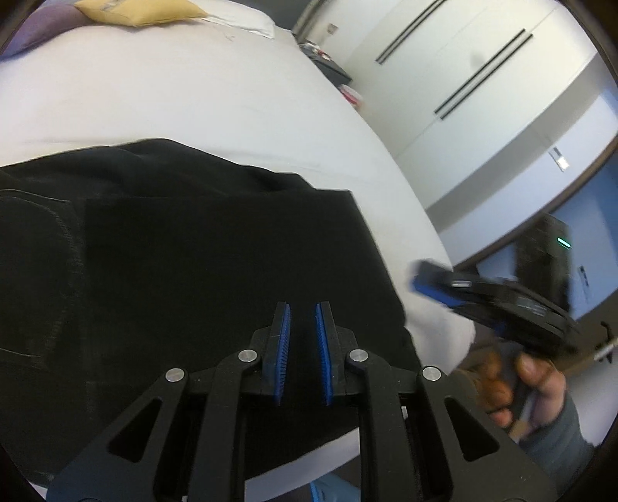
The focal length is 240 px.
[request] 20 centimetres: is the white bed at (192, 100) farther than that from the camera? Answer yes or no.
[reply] Yes.
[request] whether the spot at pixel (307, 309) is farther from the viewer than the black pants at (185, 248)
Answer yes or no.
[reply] Yes.
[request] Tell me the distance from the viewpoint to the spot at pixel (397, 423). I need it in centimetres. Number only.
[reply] 4.6
